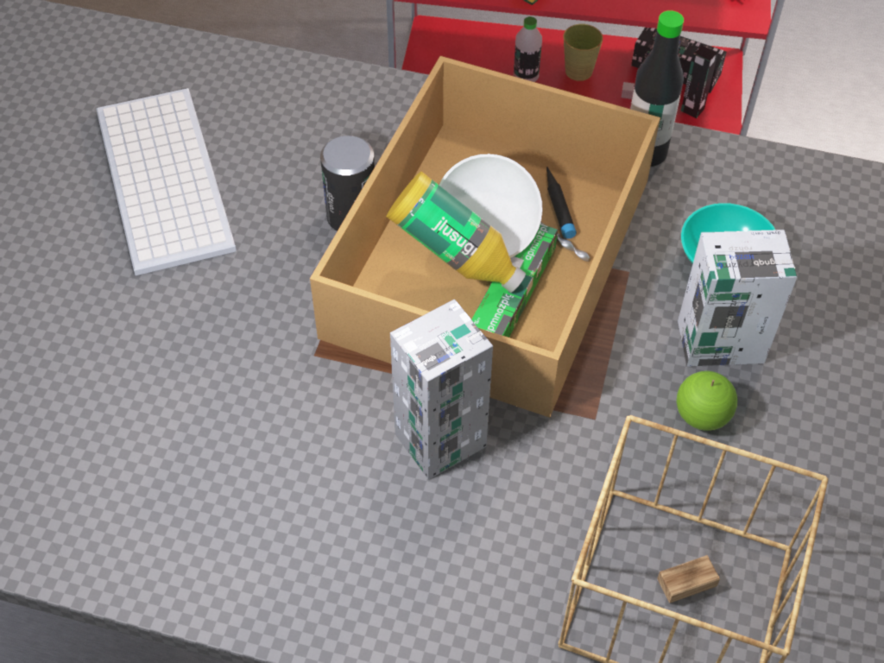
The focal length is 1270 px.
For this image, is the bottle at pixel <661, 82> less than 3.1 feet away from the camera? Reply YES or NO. NO
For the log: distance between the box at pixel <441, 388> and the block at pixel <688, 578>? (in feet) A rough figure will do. Close to 1 foot.
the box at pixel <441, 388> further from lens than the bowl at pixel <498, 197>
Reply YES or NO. NO
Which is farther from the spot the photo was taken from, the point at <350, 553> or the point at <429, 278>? The point at <429, 278> is further.
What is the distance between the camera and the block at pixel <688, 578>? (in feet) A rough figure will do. Somewhere near 4 feet.
